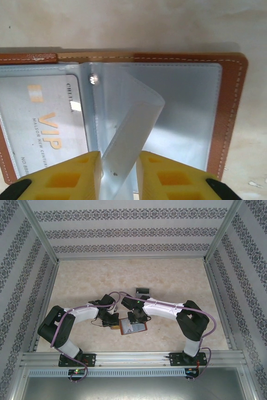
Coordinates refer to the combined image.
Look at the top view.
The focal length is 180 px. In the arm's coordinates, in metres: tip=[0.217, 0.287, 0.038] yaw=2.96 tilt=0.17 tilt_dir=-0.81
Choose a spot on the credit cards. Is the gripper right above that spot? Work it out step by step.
Credit cards: pixel (39, 125)
Going straight down, the gripper lands at: (120, 156)
Error right in the picture ≈ -0.054 m
Error up in the picture ≈ 0.004 m
Picture right, in the arm's axes = (cos(yaw), sin(yaw)) = (cos(2.96), sin(2.96)) = (-0.984, 0.181)
Picture up, in the arm's axes = (-sin(yaw), cos(yaw)) = (-0.181, -0.984)
Move = error right · picture right + error up · picture up = -0.054 · (-0.984, 0.181) + 0.004 · (-0.181, -0.984) = (0.052, -0.014) m
New position = tip + move = (0.217, 0.287) + (0.052, -0.014) = (0.269, 0.273) m
Distance to move = √(0.052² + (-0.014)²) = 0.054 m
Lined up (within 0.02 m)? 0.054 ≥ 0.02, so no
